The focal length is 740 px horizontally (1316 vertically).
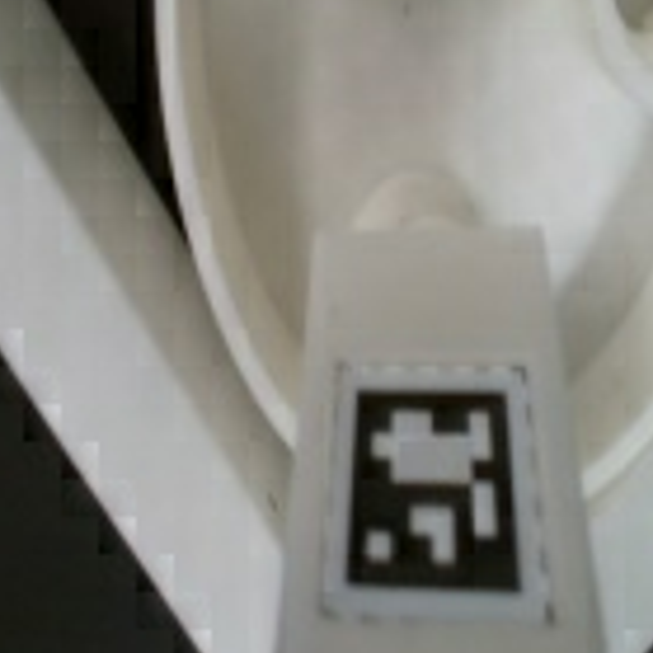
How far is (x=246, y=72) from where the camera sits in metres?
0.14

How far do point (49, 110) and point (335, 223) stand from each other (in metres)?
0.05

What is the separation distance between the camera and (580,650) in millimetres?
69

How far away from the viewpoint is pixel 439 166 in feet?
0.46

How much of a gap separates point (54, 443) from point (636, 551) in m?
0.12

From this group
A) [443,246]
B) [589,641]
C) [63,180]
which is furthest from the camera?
[63,180]

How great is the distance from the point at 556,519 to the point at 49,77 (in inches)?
3.88

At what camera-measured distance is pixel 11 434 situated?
6.56 inches

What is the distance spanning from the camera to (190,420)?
0.428 ft

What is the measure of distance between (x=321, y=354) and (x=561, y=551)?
31mm

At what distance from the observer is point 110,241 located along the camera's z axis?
0.419 feet

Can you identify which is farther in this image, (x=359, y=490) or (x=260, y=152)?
(x=260, y=152)

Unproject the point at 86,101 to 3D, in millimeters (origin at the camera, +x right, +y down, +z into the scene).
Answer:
(-44, -23, 141)

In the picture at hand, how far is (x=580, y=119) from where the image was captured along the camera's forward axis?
0.14 m

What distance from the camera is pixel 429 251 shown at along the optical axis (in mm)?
96

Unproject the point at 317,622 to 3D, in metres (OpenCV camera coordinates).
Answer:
(-0.001, 0.016, 0.072)

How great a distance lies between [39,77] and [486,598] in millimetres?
95

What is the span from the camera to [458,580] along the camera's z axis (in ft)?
0.24

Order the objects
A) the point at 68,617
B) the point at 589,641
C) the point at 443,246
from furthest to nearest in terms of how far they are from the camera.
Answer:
1. the point at 68,617
2. the point at 443,246
3. the point at 589,641

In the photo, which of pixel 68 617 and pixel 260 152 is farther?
pixel 68 617

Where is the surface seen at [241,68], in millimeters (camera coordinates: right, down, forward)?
(-15, -26, 136)

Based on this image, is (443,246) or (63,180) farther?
(63,180)

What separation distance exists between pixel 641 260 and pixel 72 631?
0.438 feet
